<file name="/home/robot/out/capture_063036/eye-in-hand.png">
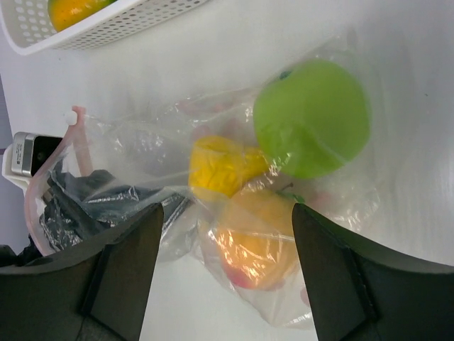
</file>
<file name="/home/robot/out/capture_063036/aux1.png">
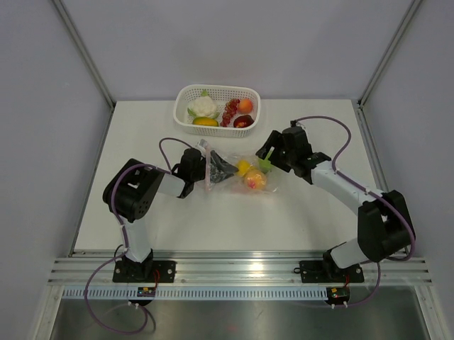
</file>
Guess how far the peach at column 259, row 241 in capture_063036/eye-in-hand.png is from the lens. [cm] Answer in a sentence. The peach at column 259, row 241 in capture_063036/eye-in-hand.png lies at roughly 20.2cm from the camera.
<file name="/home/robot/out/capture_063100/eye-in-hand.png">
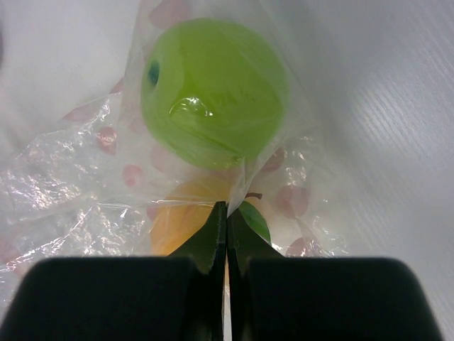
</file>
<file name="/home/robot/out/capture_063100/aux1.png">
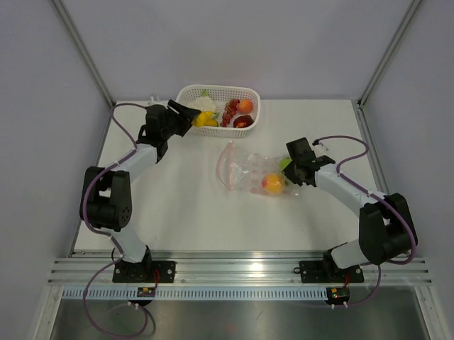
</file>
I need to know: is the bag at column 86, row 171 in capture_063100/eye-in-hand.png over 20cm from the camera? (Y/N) Y
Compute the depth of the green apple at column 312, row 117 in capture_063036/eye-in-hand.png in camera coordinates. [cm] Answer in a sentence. The distance between the lens and the green apple at column 312, row 117 in capture_063036/eye-in-hand.png is 20.1cm.
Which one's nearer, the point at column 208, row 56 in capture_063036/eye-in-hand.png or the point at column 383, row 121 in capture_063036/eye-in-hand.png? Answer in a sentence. Looking at the point at column 208, row 56 in capture_063036/eye-in-hand.png and the point at column 383, row 121 in capture_063036/eye-in-hand.png, what sits nearer the lens is the point at column 383, row 121 in capture_063036/eye-in-hand.png.
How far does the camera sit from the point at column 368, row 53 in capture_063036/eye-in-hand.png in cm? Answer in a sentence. The camera is separated from the point at column 368, row 53 in capture_063036/eye-in-hand.png by 21.0cm.
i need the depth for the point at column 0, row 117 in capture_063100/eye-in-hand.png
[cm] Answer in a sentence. Looking through the camera, the point at column 0, row 117 in capture_063100/eye-in-hand.png is about 30.1cm away.
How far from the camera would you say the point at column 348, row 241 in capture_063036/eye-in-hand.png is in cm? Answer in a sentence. The range from the camera to the point at column 348, row 241 in capture_063036/eye-in-hand.png is 9.2cm.
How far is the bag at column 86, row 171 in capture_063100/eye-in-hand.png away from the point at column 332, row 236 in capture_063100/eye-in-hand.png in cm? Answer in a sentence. Taking depth into account, the bag at column 86, row 171 in capture_063100/eye-in-hand.png and the point at column 332, row 236 in capture_063100/eye-in-hand.png are 24.8cm apart.
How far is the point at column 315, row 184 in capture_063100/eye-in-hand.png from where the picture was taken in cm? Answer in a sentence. The depth of the point at column 315, row 184 in capture_063100/eye-in-hand.png is 20.1cm.
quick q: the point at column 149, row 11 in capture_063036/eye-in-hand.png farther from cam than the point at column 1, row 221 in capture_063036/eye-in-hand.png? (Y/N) N
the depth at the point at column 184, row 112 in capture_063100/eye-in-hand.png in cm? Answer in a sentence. From where the picture was taken, the point at column 184, row 112 in capture_063100/eye-in-hand.png is about 15.5cm away.
